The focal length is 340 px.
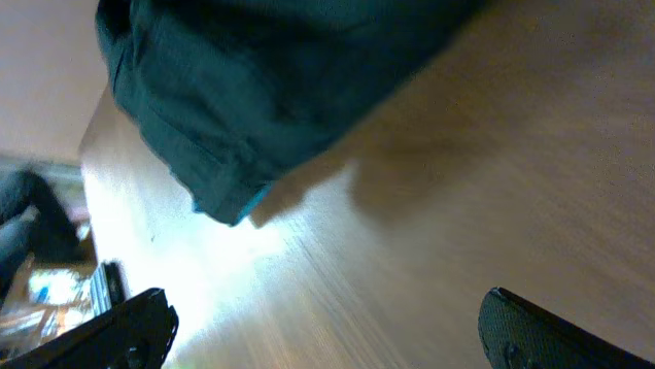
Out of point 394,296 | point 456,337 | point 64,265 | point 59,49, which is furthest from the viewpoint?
point 64,265

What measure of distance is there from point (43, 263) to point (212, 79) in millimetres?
1631

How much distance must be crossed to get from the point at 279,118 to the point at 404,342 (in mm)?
173

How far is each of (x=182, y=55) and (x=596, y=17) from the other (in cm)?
25.5

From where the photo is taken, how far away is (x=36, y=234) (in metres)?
1.34

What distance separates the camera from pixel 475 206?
0.22 m

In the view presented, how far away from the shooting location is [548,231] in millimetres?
190

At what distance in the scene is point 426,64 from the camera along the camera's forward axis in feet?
0.82

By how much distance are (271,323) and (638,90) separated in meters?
0.31

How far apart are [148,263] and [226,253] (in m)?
0.17

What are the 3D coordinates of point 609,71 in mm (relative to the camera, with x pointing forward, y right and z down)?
(183, 155, -62)

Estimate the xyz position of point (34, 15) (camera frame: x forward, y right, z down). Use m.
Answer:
(0.539, -0.479, -0.276)

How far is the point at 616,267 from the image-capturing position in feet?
0.56

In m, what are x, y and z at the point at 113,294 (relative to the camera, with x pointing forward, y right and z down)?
(0.498, -0.322, 0.165)

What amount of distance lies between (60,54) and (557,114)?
29.70 inches

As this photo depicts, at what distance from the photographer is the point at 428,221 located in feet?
0.76

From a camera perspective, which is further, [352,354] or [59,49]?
[59,49]

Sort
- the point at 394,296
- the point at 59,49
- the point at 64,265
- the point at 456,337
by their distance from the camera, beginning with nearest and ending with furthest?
the point at 456,337 → the point at 394,296 → the point at 59,49 → the point at 64,265

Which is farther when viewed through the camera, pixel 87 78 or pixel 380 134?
pixel 87 78

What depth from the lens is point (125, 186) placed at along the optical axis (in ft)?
1.79

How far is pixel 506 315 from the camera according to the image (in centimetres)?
8.3

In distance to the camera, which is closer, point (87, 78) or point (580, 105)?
point (580, 105)

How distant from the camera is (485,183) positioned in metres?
0.21
